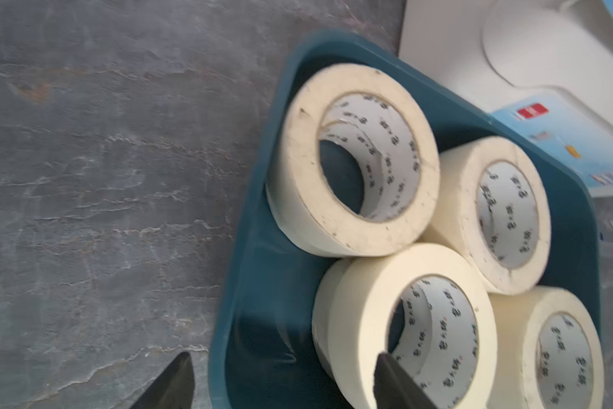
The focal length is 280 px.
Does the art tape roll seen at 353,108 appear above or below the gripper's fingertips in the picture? Above.
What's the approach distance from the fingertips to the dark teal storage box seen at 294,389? Roughly 2.5 inches.
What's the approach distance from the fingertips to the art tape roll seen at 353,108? Roughly 5.8 inches.
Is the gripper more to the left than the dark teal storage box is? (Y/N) Y.
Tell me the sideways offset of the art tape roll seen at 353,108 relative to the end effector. Right by 2.1 inches.
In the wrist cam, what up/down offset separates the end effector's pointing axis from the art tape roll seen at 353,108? Up by 2.3 inches.
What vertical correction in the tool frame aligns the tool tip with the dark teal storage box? Down by 4.5 inches.
